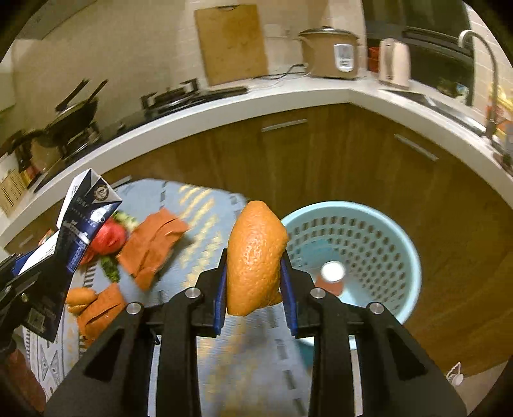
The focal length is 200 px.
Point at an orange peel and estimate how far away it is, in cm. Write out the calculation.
Location: (254, 257)
Opposite edges: (226, 256), (281, 261)
Apparent span = sqrt((281 - 226)^2 + (261 - 256)^2) = 55 px
Real span ≈ 2.8 cm
Depth = focal length * real span / apparent span = 200 * 2.8 / 55 = 10.2 cm
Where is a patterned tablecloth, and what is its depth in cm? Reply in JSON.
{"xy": [199, 221], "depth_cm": 28.7}
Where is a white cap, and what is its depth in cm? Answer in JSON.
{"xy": [332, 274], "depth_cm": 39.1}
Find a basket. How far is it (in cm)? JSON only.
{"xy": [368, 244], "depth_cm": 36.2}
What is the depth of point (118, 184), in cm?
41.5
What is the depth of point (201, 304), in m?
0.07
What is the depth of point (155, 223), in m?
0.24
